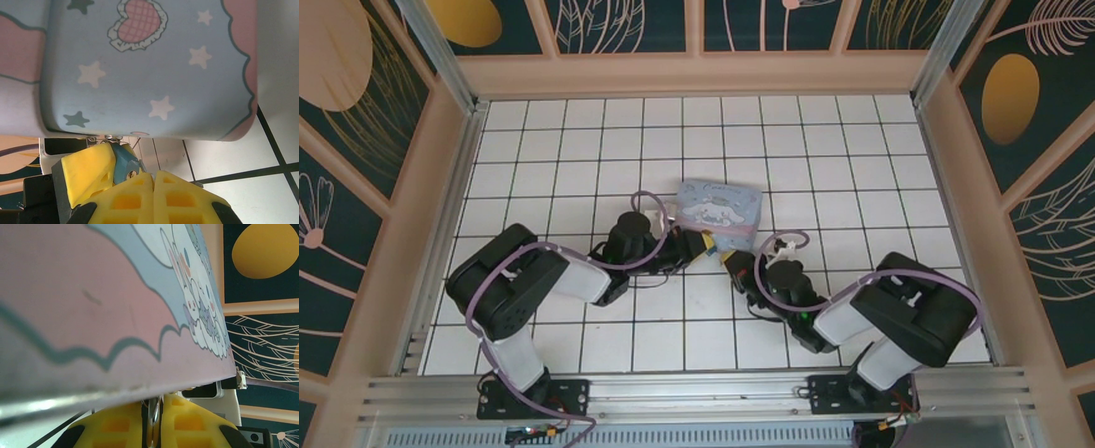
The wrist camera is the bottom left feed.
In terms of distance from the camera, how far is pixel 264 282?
56.6 cm

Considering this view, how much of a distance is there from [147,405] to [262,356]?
2.077 ft

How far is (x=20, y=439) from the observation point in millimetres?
105

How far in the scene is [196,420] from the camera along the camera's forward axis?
69 millimetres

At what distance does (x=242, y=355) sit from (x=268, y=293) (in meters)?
0.212

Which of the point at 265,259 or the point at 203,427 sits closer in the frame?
the point at 203,427

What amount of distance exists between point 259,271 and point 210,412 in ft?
2.086

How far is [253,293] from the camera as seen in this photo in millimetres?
581

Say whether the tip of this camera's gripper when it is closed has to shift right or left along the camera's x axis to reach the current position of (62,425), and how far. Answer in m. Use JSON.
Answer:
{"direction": "left", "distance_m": 0.063}

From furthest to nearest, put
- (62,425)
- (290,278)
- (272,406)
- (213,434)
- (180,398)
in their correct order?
(272,406)
(290,278)
(62,425)
(180,398)
(213,434)

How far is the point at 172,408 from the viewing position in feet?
0.246

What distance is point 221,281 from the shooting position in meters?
0.611

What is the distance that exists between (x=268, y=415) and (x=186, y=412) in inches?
27.31

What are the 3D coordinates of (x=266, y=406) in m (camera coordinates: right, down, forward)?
(0.389, 0.230, 0.603)

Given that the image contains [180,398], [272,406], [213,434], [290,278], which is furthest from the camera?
[272,406]

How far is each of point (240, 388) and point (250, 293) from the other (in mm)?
489

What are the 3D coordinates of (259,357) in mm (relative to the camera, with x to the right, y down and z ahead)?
(358, 66, 594)

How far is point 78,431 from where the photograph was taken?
60 mm

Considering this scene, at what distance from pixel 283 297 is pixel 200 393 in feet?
1.738

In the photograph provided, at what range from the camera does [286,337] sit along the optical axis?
0.561 metres

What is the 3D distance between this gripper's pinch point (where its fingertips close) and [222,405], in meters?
0.138

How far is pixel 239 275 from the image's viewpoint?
590 millimetres

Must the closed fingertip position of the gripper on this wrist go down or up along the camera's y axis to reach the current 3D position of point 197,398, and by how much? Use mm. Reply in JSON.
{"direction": "down", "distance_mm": 32}

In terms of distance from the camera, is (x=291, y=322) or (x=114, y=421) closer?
(x=114, y=421)

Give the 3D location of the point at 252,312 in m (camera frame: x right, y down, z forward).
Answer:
(0.332, -0.077, 0.588)

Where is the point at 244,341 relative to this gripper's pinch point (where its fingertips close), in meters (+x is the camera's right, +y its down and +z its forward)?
(0.316, -0.020, 0.510)
